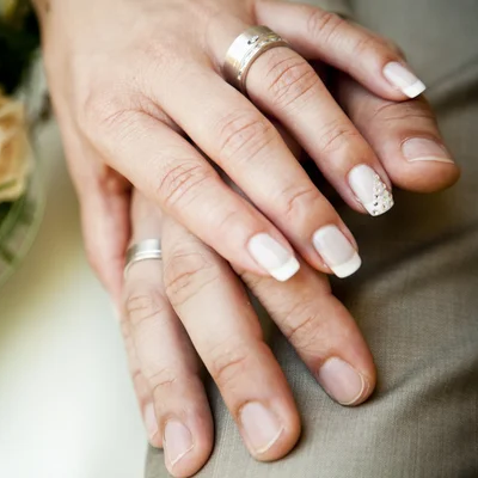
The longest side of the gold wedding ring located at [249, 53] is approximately 2 centimeters.
